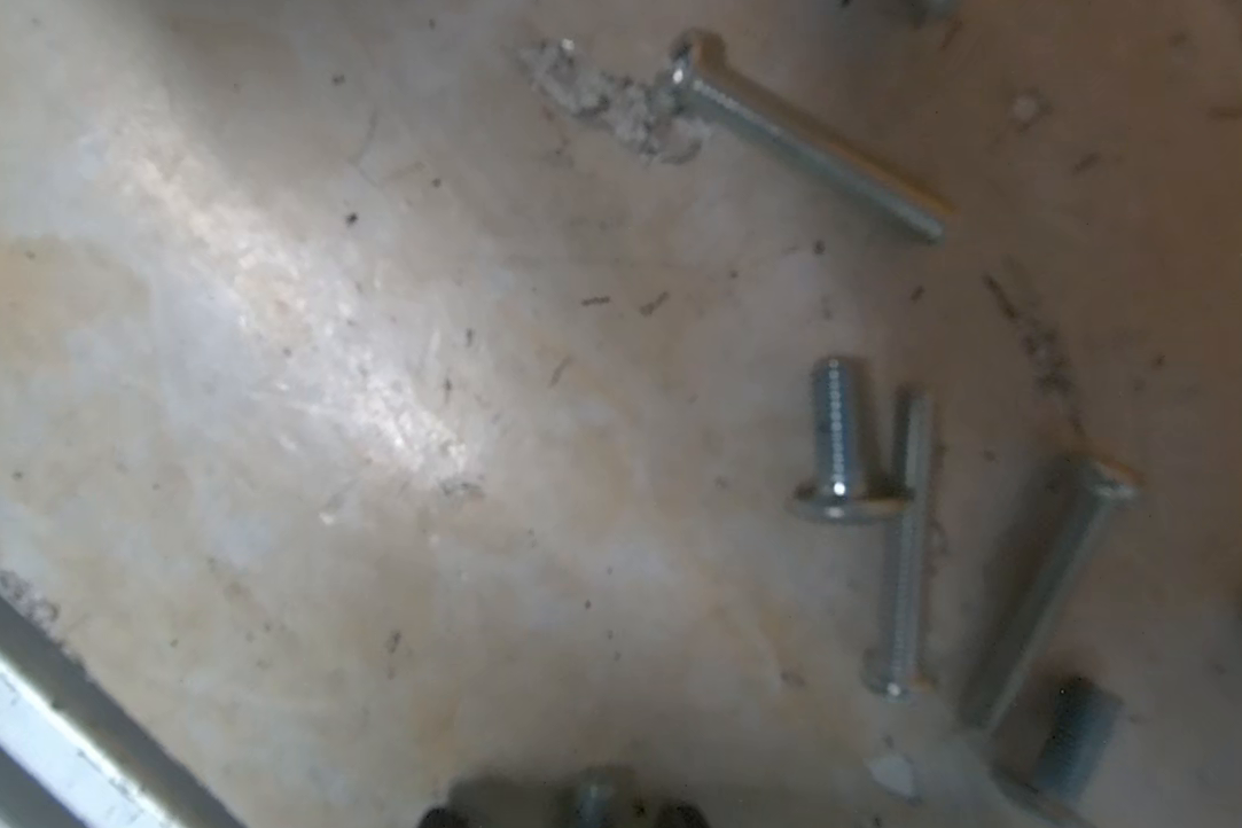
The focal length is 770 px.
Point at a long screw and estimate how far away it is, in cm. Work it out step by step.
Pixel: (890, 678)
Edges: (890, 698), (926, 392)
Size in pixels = √((926 - 890)² + (698 - 392)²) = 308 px
Physical size ≈ 3.3 cm
Depth = focal length · physical size / size in pixels = 770 · 3.3 / 308 = 8.2 cm
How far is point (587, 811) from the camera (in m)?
0.09
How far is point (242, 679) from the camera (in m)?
0.09
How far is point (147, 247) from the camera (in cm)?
8.5
